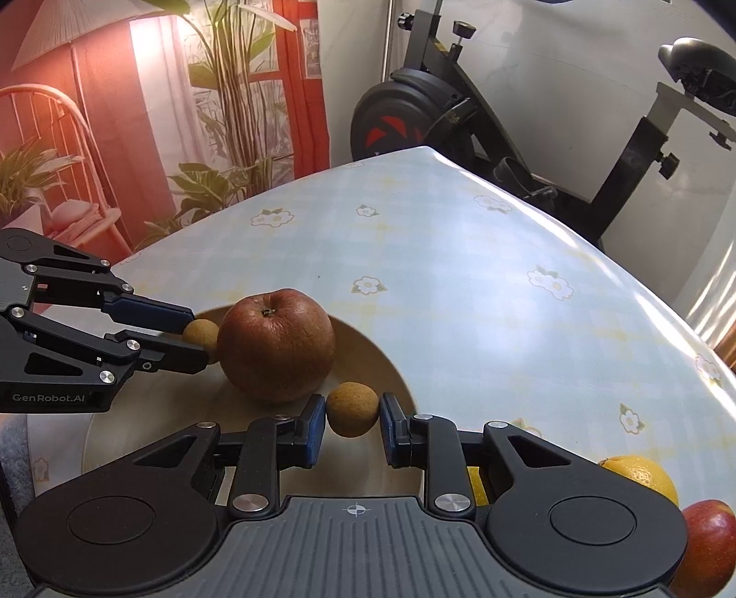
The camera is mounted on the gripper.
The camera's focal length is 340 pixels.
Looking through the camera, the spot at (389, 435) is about 4.2 inches away.
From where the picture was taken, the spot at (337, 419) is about 5.4 inches away.
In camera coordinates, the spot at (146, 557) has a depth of 1.5 inches.
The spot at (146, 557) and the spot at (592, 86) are 42.4 inches apart.
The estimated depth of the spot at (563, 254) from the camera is 11.9 inches.
